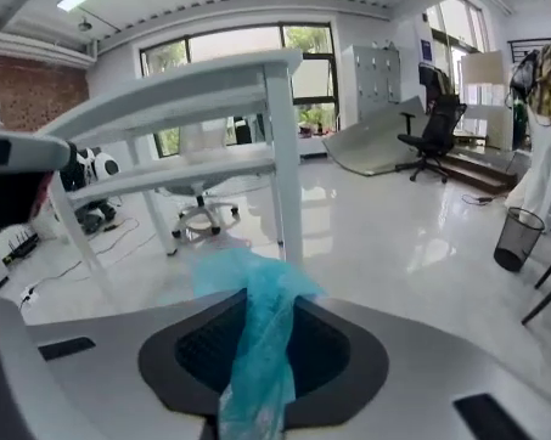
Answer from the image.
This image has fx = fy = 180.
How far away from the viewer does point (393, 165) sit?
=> It's about 207.5 centimeters away.
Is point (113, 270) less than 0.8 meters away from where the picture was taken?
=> No.
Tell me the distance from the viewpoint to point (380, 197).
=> The depth is 149.6 centimeters.
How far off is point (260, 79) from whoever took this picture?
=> 27.6 centimeters.
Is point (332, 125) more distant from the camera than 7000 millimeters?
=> No.
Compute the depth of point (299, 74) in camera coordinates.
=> It's 272.6 centimeters away.
